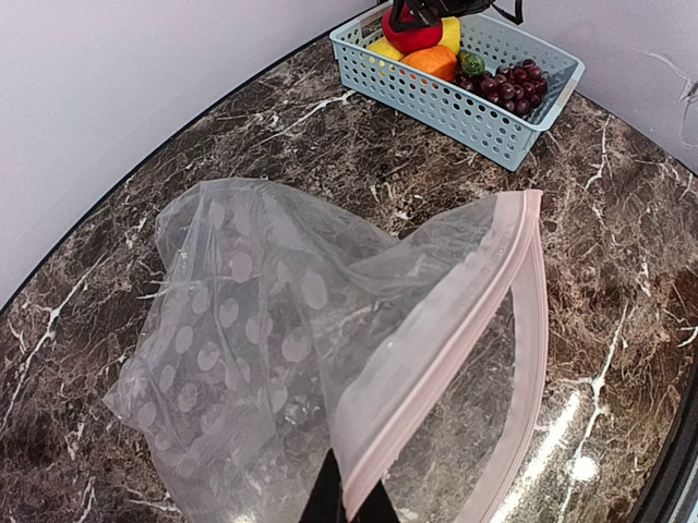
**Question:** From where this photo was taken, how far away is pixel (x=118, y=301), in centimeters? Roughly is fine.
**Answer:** 36 centimeters

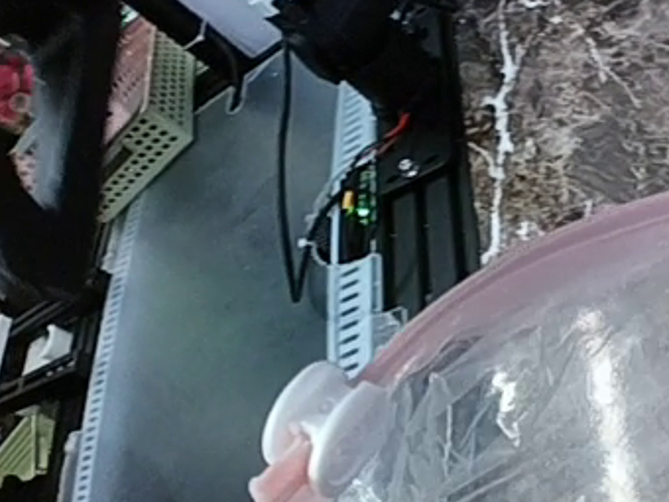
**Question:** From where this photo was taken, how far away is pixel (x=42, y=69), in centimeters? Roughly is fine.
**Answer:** 12 centimeters

